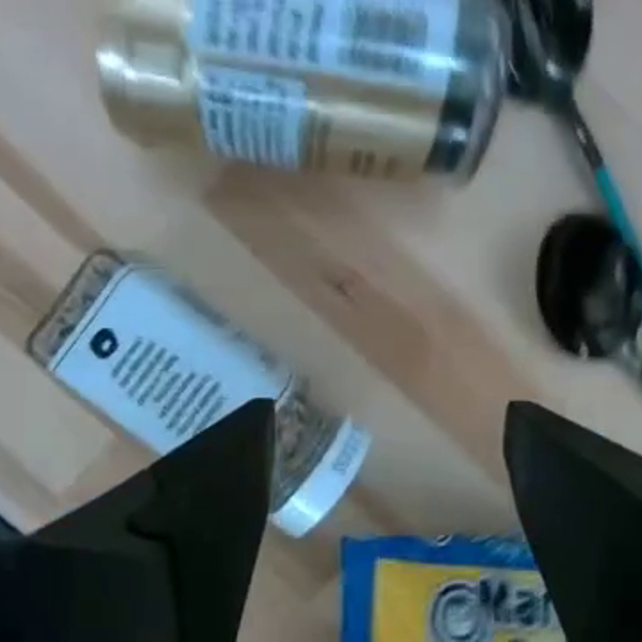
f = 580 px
Move the jaws to point at the yellow-and-blue food packet at 468,603: how far each way?

Right: 3.3 cm / down: 9.8 cm.

What is the vertical displacement of the gold-lidded jar at 323,75 from the gripper axis in the gripper frame?

Up: 6.4 cm.

How far forward must the end effector still travel before its fingertips come level with the yellow-and-blue food packet at 468,603?

Approximately 5.0 cm.

Is the white label at 181,386 rightward of where the gripper currently is?

No.

If the gripper were to line up with the gold-lidded jar at 323,75, would it shift left or right?

Left.

Robot, how far forward along the gripper's axis is the white label at 181,386 from your fingertips?

Approximately 6.4 cm.

